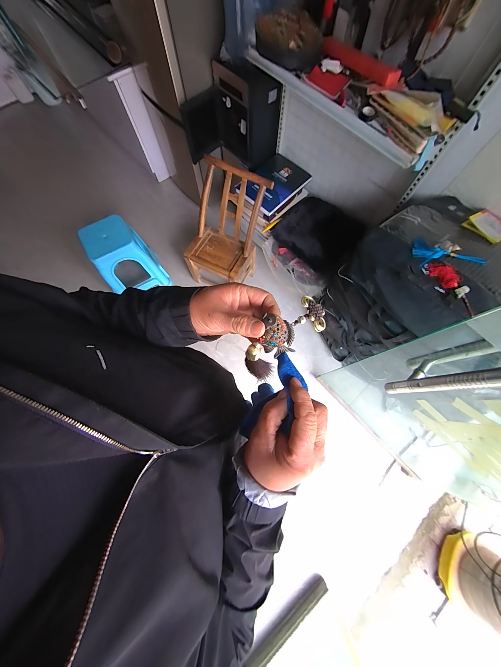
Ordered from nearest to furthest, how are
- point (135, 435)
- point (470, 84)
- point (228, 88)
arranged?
1. point (135, 435)
2. point (470, 84)
3. point (228, 88)

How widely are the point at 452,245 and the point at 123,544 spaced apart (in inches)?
48.16

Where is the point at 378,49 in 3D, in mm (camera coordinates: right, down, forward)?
(507, -1129, 865)

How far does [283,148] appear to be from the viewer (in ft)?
4.981

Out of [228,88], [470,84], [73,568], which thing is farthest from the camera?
[228,88]

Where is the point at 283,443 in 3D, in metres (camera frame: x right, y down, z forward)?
(0.035, 0.119, 0.235)

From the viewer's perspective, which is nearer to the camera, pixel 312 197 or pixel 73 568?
pixel 73 568

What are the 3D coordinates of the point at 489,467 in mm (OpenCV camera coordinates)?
(768, 432, 702)

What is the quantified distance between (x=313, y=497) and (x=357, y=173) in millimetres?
2071

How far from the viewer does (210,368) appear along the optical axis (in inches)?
15.53

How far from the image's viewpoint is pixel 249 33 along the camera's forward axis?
3.317ft

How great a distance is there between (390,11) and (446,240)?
2.649 feet

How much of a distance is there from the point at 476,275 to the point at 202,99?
174.2 centimetres

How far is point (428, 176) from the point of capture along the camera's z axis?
39.40 inches

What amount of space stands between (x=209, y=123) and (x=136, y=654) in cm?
209.5

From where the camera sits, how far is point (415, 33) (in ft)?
2.396

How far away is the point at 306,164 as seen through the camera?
1530mm

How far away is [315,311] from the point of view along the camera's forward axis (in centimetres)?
26.8

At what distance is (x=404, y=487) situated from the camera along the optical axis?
1340 mm

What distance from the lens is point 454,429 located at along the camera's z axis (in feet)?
2.339

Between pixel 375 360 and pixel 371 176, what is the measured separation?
1.094m

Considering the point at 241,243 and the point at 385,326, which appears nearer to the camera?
the point at 385,326

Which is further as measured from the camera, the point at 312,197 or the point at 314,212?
the point at 312,197
